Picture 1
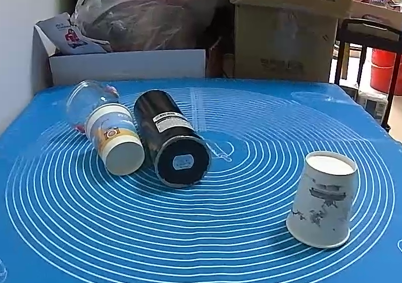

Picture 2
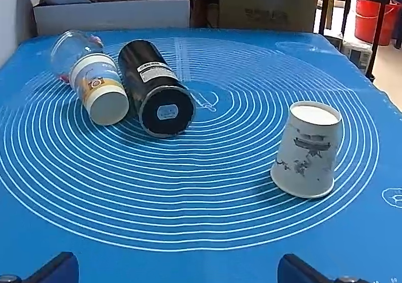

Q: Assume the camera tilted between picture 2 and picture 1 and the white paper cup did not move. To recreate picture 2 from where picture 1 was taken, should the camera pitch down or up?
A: Down.
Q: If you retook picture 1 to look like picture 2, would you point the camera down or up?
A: Down.
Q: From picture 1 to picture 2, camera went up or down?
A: Down.
